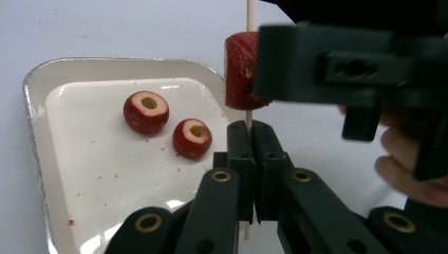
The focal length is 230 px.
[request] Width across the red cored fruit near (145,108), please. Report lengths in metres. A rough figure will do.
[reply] 0.03m.
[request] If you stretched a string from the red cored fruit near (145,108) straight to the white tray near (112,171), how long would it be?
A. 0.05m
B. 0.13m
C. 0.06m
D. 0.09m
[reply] A
